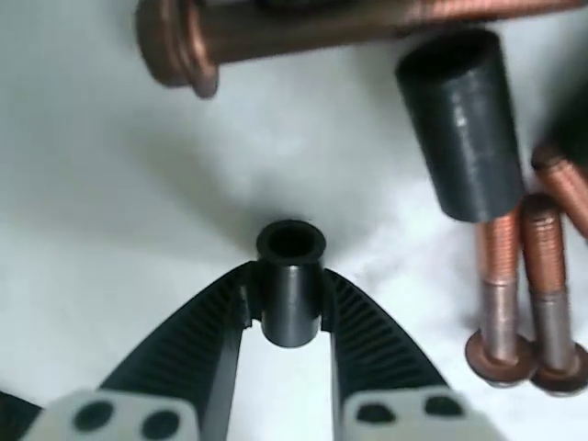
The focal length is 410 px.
- the small black sleeve located at <291, 277> width (real): 1.8cm
- less depth (the larger black sleeve located at <461, 129> vs the small black sleeve located at <291, 277>): the larger black sleeve
- distance the larger black sleeve located at <461, 129> to the small black sleeve located at <291, 277>: 5.5cm
